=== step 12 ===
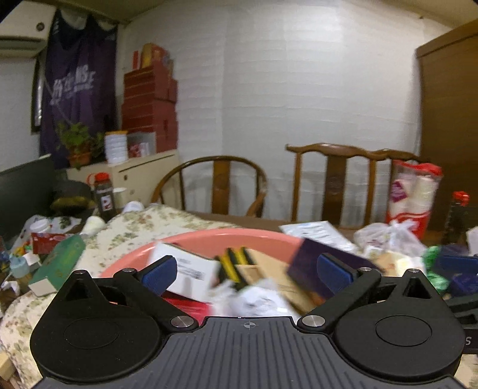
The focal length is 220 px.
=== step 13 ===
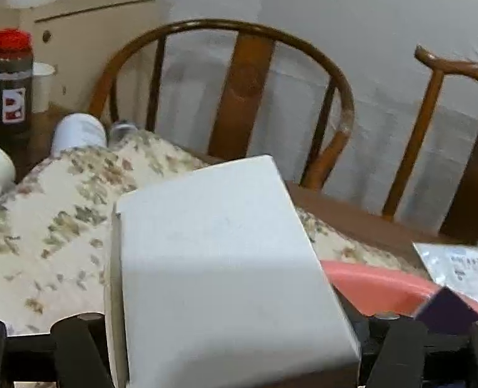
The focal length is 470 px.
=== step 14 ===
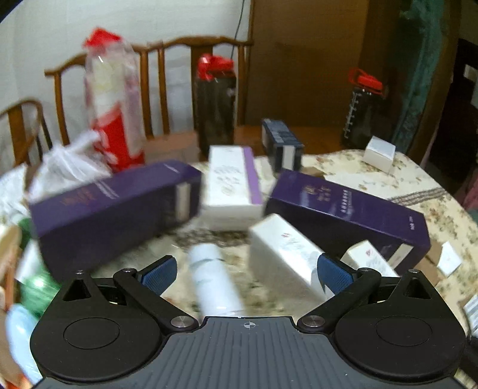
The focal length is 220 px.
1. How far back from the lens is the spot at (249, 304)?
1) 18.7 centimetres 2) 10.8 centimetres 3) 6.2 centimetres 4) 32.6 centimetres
1) 18.7 centimetres
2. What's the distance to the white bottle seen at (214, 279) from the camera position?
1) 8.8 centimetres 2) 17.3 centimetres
2) 17.3 centimetres
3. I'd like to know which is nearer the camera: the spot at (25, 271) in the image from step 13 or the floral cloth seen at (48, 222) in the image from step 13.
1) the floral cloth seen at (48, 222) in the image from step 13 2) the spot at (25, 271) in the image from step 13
2) the spot at (25, 271) in the image from step 13
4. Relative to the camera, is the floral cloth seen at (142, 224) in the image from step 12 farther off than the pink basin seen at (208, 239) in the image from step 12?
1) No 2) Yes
2) Yes
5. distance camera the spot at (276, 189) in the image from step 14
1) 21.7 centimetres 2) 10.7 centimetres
1) 21.7 centimetres
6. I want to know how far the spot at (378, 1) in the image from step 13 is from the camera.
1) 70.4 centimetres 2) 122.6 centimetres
2) 122.6 centimetres
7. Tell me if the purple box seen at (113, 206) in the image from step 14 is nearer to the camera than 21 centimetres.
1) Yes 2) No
1) Yes
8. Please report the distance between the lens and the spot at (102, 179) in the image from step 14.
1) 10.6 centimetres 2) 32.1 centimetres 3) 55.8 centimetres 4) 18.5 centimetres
4) 18.5 centimetres
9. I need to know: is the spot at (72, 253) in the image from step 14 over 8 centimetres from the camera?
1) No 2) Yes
2) Yes
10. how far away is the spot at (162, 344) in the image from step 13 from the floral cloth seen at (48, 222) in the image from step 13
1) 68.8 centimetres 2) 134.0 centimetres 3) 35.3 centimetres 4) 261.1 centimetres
3) 35.3 centimetres
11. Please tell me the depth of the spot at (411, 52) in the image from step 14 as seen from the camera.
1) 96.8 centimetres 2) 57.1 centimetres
2) 57.1 centimetres
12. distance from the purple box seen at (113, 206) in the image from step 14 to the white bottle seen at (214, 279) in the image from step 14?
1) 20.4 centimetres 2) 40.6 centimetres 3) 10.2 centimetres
3) 10.2 centimetres
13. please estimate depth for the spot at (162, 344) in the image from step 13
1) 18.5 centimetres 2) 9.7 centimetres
2) 9.7 centimetres
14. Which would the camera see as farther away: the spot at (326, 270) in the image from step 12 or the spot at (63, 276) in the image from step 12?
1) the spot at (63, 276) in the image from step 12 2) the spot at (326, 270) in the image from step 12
1) the spot at (63, 276) in the image from step 12
